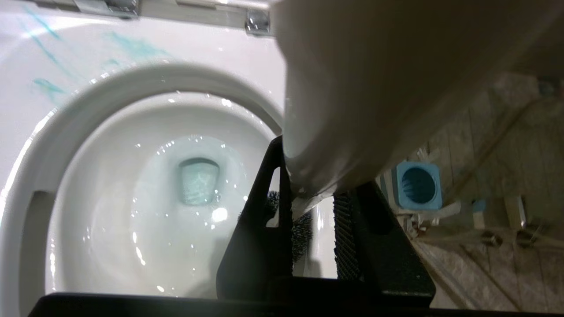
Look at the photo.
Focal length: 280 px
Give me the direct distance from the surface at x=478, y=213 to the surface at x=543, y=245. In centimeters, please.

10.8 centimetres

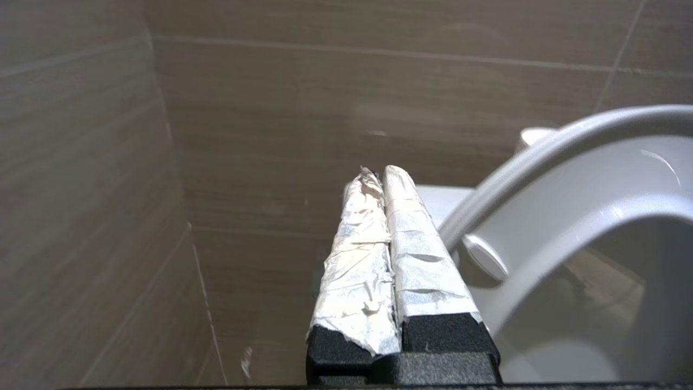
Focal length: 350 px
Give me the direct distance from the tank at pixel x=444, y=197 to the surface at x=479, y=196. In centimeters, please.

19.6 centimetres

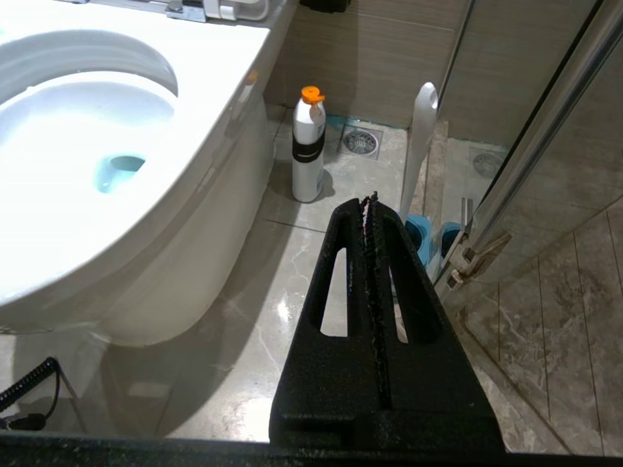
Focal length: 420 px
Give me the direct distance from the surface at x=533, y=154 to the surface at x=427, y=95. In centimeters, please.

15.5 centimetres

